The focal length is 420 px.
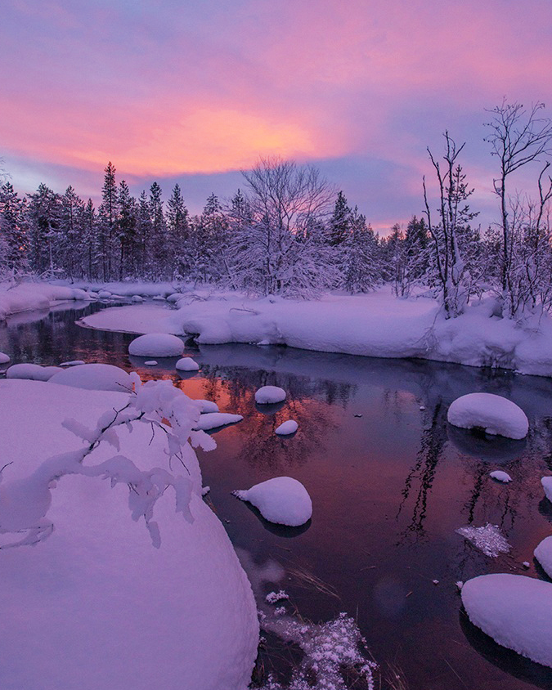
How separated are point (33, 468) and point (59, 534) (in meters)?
1.15

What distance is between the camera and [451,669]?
3330 millimetres

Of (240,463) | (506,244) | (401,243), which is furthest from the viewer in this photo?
(401,243)

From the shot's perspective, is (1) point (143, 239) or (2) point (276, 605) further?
(1) point (143, 239)

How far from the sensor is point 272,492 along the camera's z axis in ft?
19.0

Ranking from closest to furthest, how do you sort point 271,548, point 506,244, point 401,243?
point 271,548 → point 506,244 → point 401,243

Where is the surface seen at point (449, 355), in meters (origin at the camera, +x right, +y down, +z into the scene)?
(7.02, 0.42, 16.24)

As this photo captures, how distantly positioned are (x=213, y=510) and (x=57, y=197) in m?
63.8

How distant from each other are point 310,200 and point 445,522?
21.7m

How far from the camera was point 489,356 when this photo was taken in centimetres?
1529

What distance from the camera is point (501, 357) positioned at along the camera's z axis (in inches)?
589

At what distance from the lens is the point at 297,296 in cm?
2421

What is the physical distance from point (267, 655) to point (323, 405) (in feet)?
25.1

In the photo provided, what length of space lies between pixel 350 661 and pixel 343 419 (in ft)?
21.6

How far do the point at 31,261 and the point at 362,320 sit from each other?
5179cm

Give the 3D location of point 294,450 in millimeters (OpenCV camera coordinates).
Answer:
(390, 2062, 7978)

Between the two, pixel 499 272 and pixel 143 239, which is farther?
pixel 143 239

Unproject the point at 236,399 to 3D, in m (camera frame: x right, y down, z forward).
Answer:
(-1.03, 1.50, 11.43)

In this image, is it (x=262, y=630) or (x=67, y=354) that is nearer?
(x=262, y=630)

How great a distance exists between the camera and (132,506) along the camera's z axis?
215 centimetres

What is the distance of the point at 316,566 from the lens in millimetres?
4677

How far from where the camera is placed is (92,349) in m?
17.6

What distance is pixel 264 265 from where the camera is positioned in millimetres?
24622
